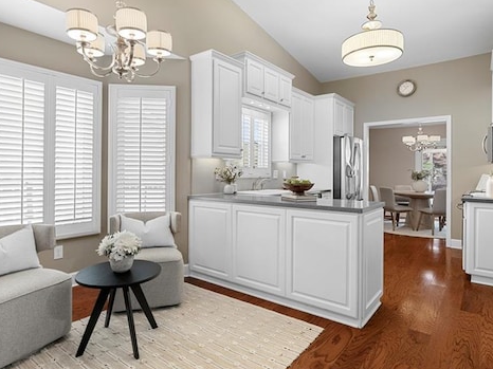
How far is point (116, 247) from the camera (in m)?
2.30
